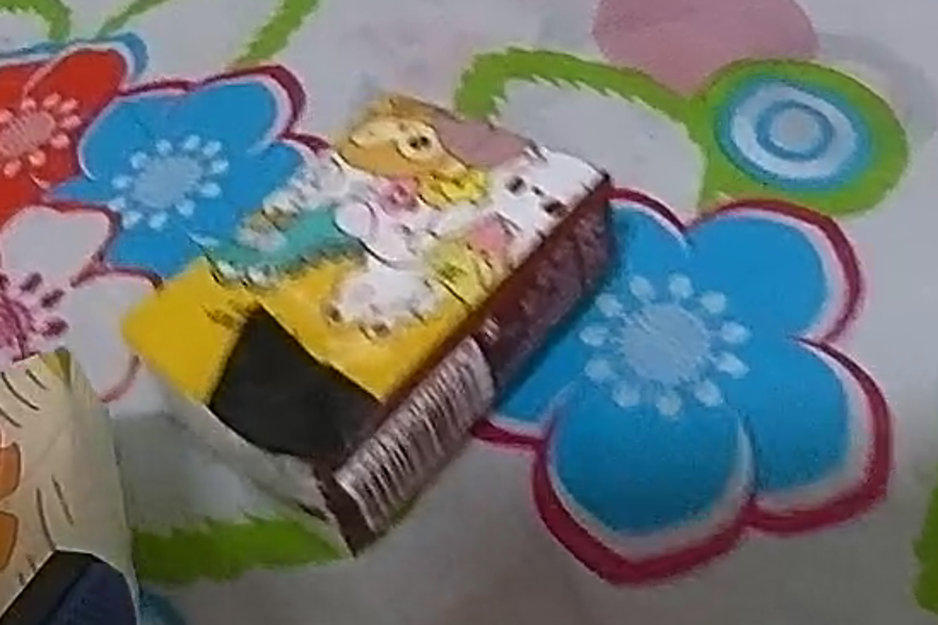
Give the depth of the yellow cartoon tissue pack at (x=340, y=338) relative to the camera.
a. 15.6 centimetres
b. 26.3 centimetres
a

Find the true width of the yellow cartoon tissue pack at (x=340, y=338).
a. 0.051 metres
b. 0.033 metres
a

